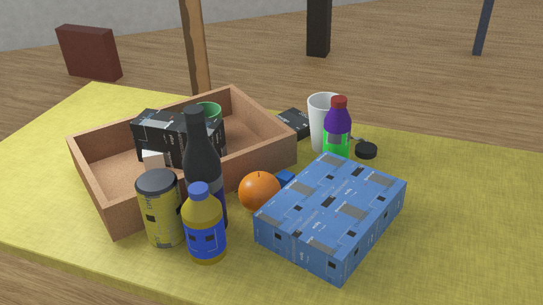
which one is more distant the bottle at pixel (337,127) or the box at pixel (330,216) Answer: The bottle is more distant.
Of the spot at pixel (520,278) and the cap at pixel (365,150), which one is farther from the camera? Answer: The cap at pixel (365,150), I'd say.
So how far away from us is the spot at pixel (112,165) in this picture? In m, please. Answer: Around 0.94 meters.
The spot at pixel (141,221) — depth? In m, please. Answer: It's 0.78 meters away.
